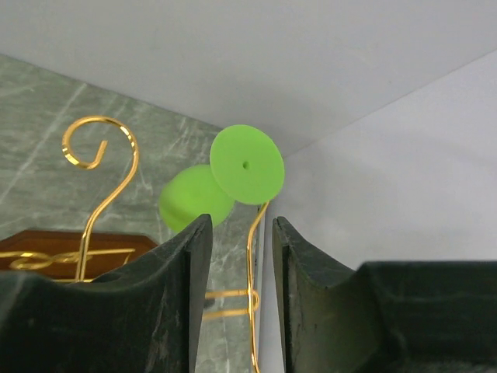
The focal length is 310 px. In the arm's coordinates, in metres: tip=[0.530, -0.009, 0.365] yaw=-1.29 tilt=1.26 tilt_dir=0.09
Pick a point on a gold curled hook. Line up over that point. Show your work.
Gold curled hook: pixel (67, 151)
Spot straight below the gripper: (129, 262)
Gap right in the image ≈ -0.086 m
Gap up in the image ≈ 0.049 m
Image right, in the arm's axes = (cos(yaw), sin(yaw)) = (cos(-1.29), sin(-1.29)) = (0.277, -0.961)
Image up, in the arm's axes = (-sin(yaw), cos(yaw)) = (0.961, 0.277)
Move = gap right × image right + gap up × image up = -0.086 × (0.277, -0.961) + 0.049 × (0.961, 0.277) = (0.023, 0.096) m
New position = tip + move = (0.530, -0.009) + (0.023, 0.096) = (0.553, 0.087) m
Distance to move = √(0.023² + 0.096²) = 0.099 m
Already lined up (within 0.02 m)? 0.099 ≥ 0.02, so no
